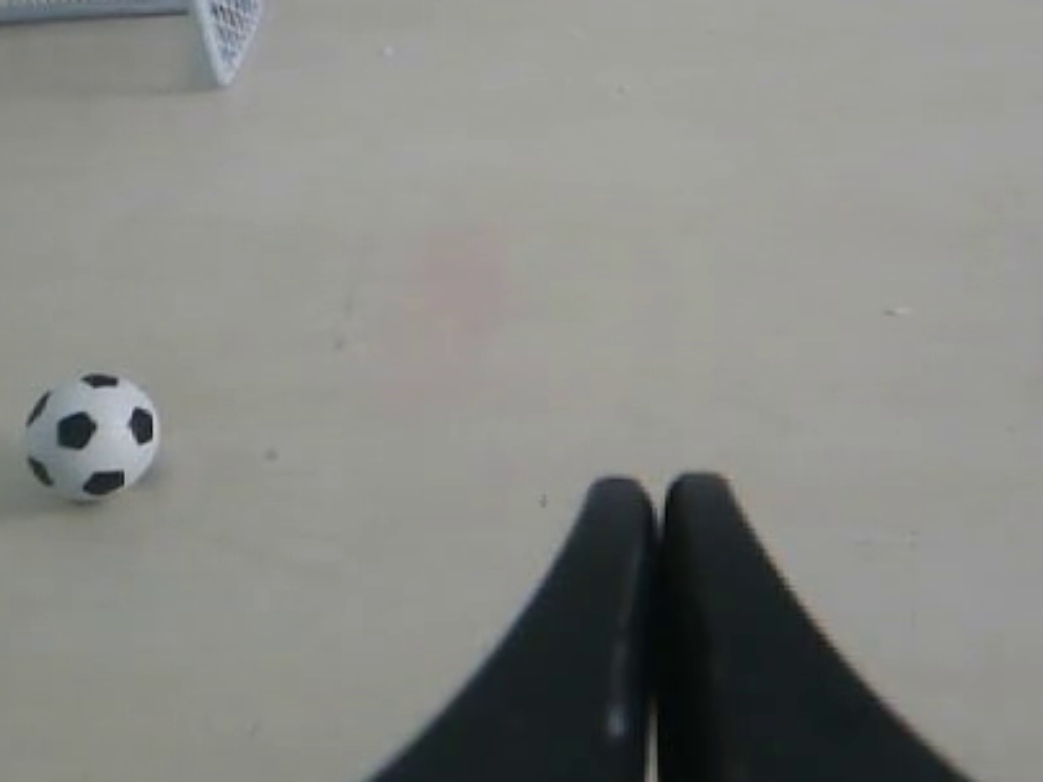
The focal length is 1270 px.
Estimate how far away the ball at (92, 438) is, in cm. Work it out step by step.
Actual size ≈ 3.4 cm
Endpoints: (64, 383), (118, 490)
Size in pixels = sqrt((118 - 64)^2 + (490 - 383)^2) = 120 px
Depth = focal length * actual size / size in pixels = 1270 * 3.4 / 120 = 36.0 cm
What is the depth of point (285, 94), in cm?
57.6
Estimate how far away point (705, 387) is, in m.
0.401
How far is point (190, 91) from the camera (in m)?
0.584
